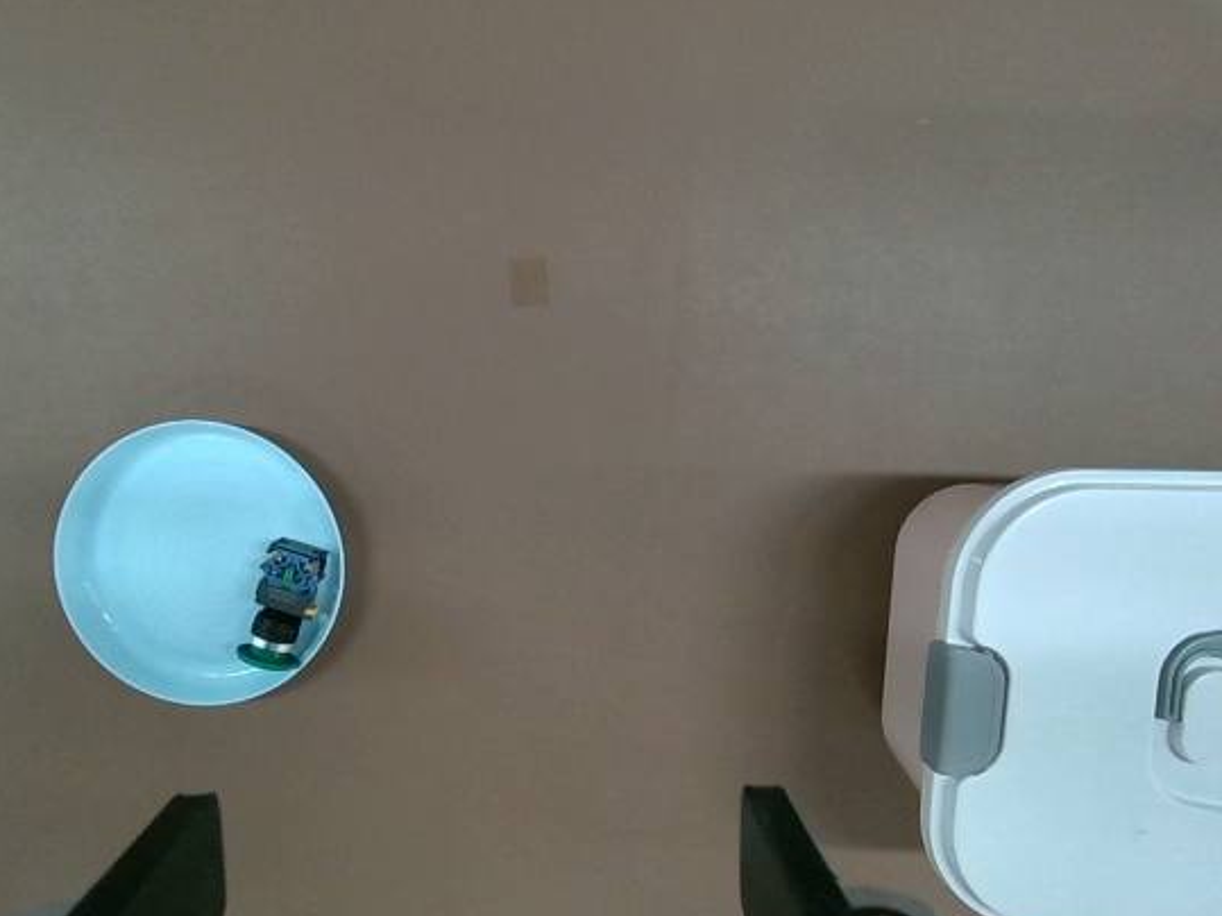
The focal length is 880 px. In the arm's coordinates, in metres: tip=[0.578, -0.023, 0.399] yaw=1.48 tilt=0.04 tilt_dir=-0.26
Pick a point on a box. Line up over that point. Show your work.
Box: at (1102, 713)
Where the gripper would land: (531, 489)
Gap right in the image ≈ 0.281 m
Gap up in the image ≈ -0.092 m
Image right, in the arm's axes = (cos(yaw), sin(yaw)) = (cos(1.48), sin(1.48)) = (0.091, 0.996)
Image up, in the arm's axes = (-sin(yaw), cos(yaw)) = (-0.996, 0.091)
Move = gap right × image right + gap up × image up = 0.281 × (0.091, 0.996) + (-0.092) × (-0.996, 0.091) = (0.117, 0.272) m
New position = tip + move = (0.578, -0.023) + (0.117, 0.272) = (0.695, 0.249) m
Distance to move = √(0.117² + 0.272²) = 0.296 m
Lined up before moving (within 0.02 m)? 0.296 ≥ 0.02, so no
